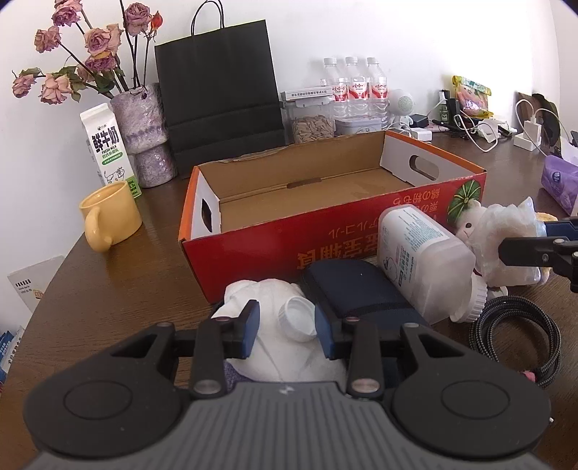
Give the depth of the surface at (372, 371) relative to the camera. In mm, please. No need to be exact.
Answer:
65 millimeters
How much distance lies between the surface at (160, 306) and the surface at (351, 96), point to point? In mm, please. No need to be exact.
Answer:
650 millimeters
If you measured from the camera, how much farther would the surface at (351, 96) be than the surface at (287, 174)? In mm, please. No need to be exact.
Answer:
192 millimeters
